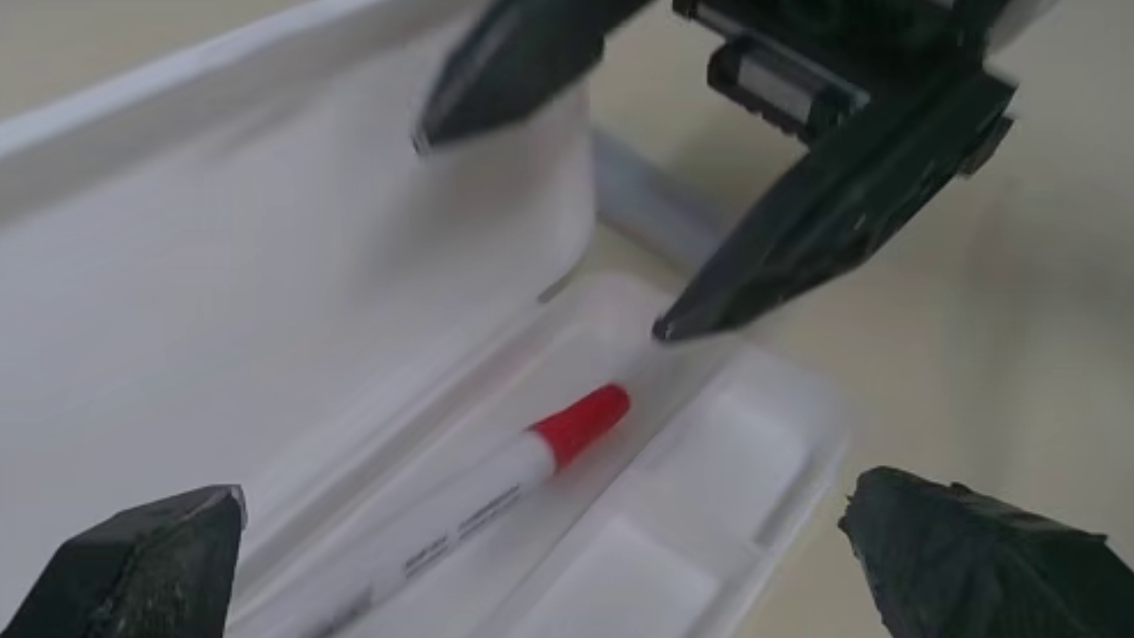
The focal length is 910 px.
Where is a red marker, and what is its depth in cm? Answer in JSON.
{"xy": [292, 625], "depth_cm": 19.7}
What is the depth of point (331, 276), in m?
0.20
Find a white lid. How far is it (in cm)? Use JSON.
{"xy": [196, 191], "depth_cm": 16.4}
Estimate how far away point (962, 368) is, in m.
0.28
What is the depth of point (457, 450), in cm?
23.4
